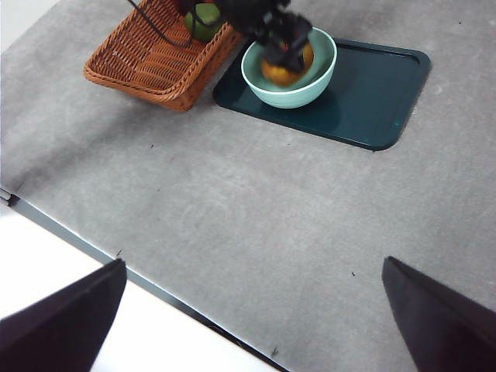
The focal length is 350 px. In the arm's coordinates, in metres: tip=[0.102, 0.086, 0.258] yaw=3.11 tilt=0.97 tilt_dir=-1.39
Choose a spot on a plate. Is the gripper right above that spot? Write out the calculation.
Plate: pixel (364, 96)
Where the gripper would land: (329, 356)
Gap right in the picture ≈ 0.079 m
Gap up in the picture ≈ 0.298 m
Picture right, in the arm's axes = (cos(yaw), sin(yaw)) = (cos(3.11), sin(3.11)) = (-1.000, 0.032)
Picture up, in the arm's axes = (-sin(yaw), cos(yaw)) = (-0.032, -1.000)
Move = gap right × picture right + gap up × picture up = 0.079 × (-1.000, 0.032) + 0.298 × (-0.032, -1.000) = (-0.089, -0.295) m
Goal = tip + move = (0.102, 0.086) + (-0.089, -0.295) = (0.013, -0.209) m
Distance to move = √((-0.089)² + (-0.295)²) = 0.308 m
Lined up (within 0.02 m)? 0.308 ≥ 0.02, so no
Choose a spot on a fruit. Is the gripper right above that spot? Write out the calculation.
Fruit: pixel (283, 74)
Where the gripper would land: (329, 356)
Gap right in the picture ≈ -0.017 m
Gap up in the picture ≈ 0.310 m
Picture right, in the arm's axes = (cos(yaw), sin(yaw)) = (cos(3.11), sin(3.11)) = (-1.000, 0.032)
Picture up, in the arm's axes = (-sin(yaw), cos(yaw)) = (-0.032, -1.000)
Move = gap right × picture right + gap up × picture up = -0.017 × (-1.000, 0.032) + 0.310 × (-0.032, -1.000) = (0.007, -0.311) m
Goal = tip + move = (0.102, 0.086) + (0.007, -0.311) = (0.109, -0.225) m
Distance to move = √(0.007² + (-0.311)²) = 0.311 m
Lined up (within 0.02 m)? 0.311 ≥ 0.02, so no
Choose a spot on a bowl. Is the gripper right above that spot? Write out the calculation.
Bowl: pixel (298, 94)
Where the gripper would land: (329, 356)
Gap right in the picture ≈ 0.000 m
Gap up in the picture ≈ 0.272 m
Picture right, in the arm's axes = (cos(yaw), sin(yaw)) = (cos(3.11), sin(3.11)) = (-1.000, 0.032)
Picture up, in the arm's axes = (-sin(yaw), cos(yaw)) = (-0.032, -1.000)
Move = gap right × picture right + gap up × picture up = 0.000 × (-1.000, 0.032) + 0.272 × (-0.032, -1.000) = (-0.009, -0.272) m
Goal = tip + move = (0.102, 0.086) + (-0.009, -0.272) = (0.093, -0.186) m
Distance to move = √((-0.009)² + (-0.272)²) = 0.272 m
Lined up (within 0.02 m)? 0.272 ≥ 0.02, so no
